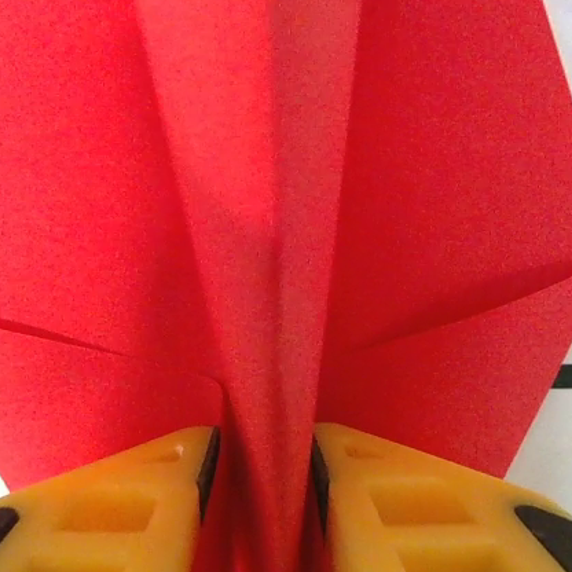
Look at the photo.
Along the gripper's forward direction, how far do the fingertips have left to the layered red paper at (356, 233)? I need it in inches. 0.4 in
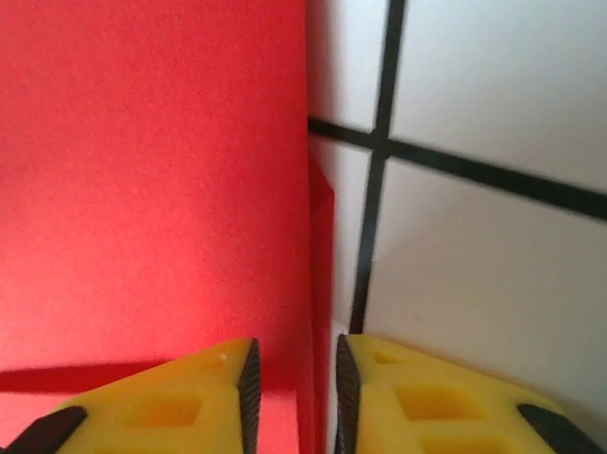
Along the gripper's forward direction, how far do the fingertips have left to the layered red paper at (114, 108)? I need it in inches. 0.9 in
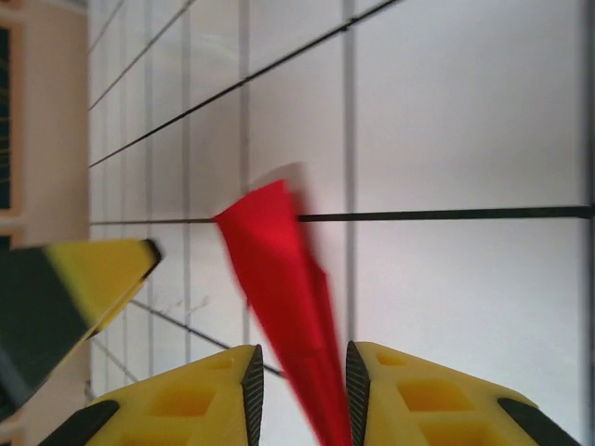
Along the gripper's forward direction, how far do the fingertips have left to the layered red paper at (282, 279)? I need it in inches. 4.5 in
